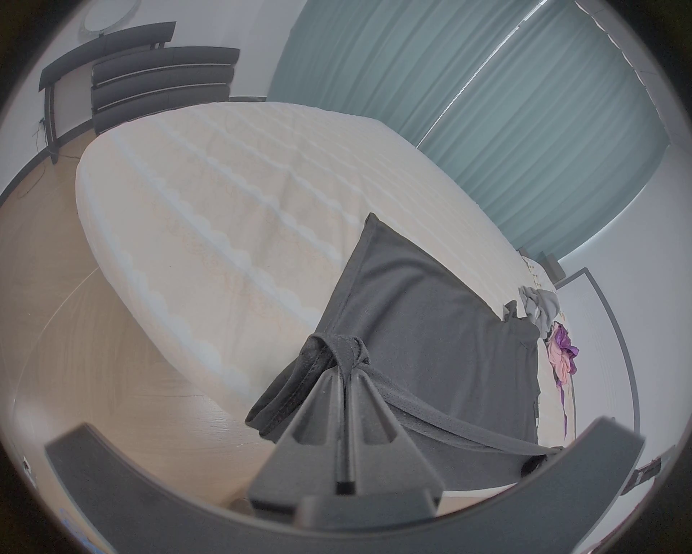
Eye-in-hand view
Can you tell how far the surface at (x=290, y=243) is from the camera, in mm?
roughly 190 millimetres
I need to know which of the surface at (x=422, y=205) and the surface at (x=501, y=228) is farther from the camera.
the surface at (x=501, y=228)
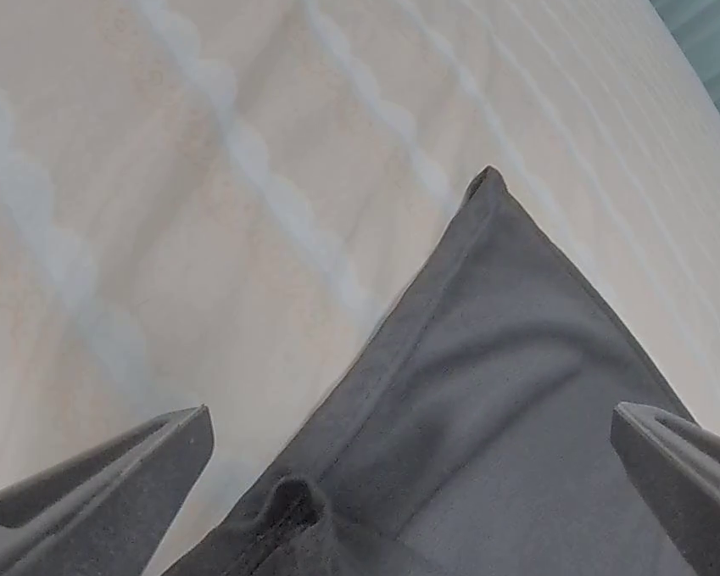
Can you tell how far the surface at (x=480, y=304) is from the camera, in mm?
roughly 201 millimetres
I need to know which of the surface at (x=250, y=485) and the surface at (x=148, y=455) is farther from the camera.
the surface at (x=250, y=485)
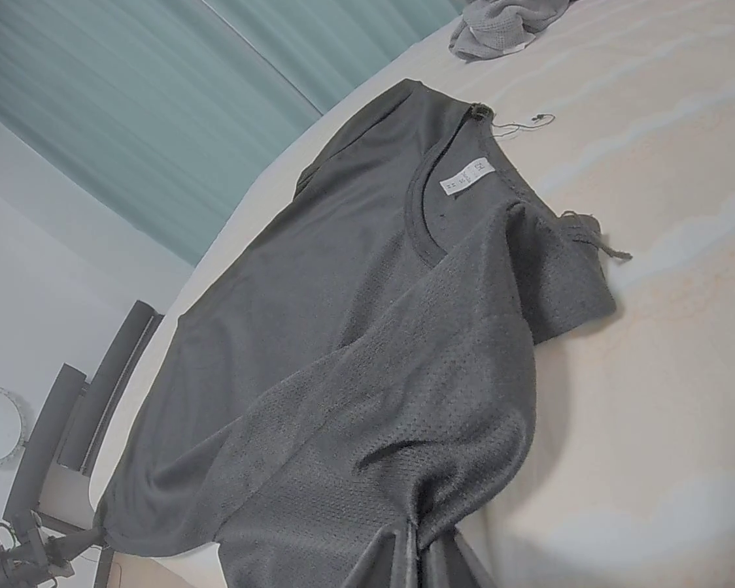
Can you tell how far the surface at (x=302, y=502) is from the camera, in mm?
roughly 111 millimetres
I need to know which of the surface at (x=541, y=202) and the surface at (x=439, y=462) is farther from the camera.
the surface at (x=541, y=202)
